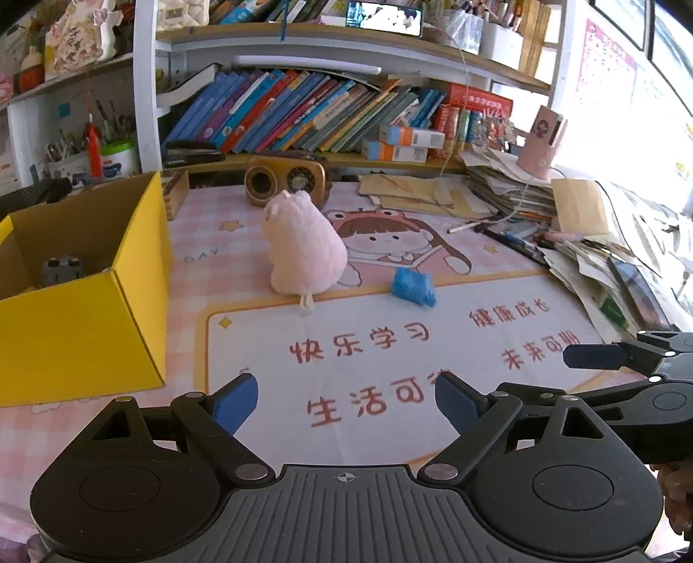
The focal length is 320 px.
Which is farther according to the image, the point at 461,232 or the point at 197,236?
the point at 461,232

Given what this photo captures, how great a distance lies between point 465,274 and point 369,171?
380mm

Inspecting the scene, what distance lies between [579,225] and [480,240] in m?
0.26

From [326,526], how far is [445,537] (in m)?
0.02

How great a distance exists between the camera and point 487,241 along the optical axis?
493mm

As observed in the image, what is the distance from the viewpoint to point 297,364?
0.881 feet

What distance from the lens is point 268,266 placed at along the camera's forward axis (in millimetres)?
373

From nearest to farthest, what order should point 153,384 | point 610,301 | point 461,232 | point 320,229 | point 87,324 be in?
point 87,324 → point 153,384 → point 320,229 → point 610,301 → point 461,232

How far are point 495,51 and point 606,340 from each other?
2.027ft

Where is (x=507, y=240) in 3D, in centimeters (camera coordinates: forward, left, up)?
(48.9, -26.7, 9.9)

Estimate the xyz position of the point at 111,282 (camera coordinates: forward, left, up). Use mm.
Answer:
(158, 143, 10)

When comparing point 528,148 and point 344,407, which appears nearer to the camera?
point 344,407

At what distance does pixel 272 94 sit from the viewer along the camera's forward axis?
55.8cm

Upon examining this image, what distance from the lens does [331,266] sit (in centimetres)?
31.3

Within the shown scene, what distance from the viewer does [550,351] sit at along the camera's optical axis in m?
0.31

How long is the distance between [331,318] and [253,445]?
148mm

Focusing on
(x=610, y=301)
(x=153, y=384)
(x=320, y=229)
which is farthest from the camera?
(x=610, y=301)

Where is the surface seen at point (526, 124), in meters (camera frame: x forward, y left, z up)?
(0.746, -0.528, 0.517)

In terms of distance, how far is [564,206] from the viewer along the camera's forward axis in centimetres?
51.7

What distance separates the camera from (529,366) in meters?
0.29

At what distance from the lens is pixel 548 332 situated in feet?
1.08

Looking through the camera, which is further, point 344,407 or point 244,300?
point 244,300

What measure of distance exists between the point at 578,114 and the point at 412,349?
1.36 metres
